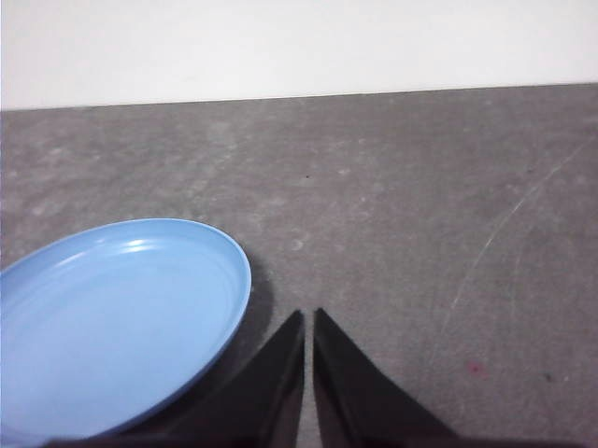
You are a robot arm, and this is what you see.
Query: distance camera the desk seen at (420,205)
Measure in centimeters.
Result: Roughly 39.1 cm.
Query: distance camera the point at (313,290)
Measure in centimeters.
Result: Roughly 30.8 cm.
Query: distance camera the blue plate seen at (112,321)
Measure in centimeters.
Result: Roughly 29.4 cm.
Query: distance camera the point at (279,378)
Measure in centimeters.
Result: Roughly 8.4 cm.
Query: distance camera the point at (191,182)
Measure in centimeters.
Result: Roughly 47.7 cm.
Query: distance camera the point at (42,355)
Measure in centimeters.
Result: Roughly 27.4 cm.
